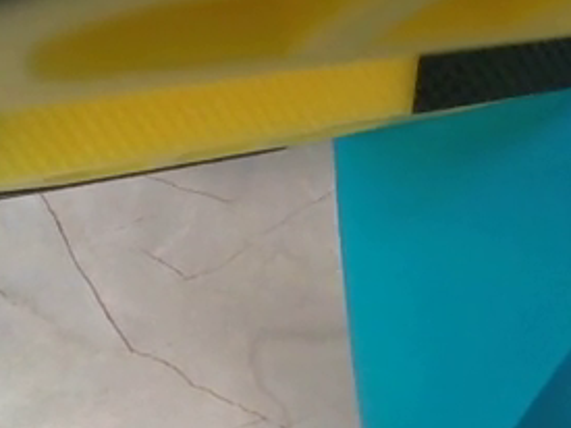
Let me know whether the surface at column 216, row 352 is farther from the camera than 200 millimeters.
no

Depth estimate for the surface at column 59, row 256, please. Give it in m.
Roughly 0.120 meters from the viewpoint.

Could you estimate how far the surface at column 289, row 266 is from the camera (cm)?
It's about 10.9 centimeters away.

